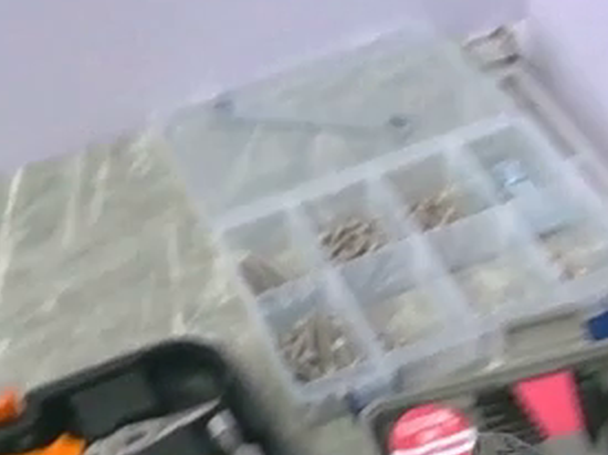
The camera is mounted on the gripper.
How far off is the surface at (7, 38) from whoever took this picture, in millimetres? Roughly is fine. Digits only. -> 606
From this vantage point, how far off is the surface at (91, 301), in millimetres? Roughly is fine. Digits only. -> 573
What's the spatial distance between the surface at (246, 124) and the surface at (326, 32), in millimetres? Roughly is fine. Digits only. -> 88
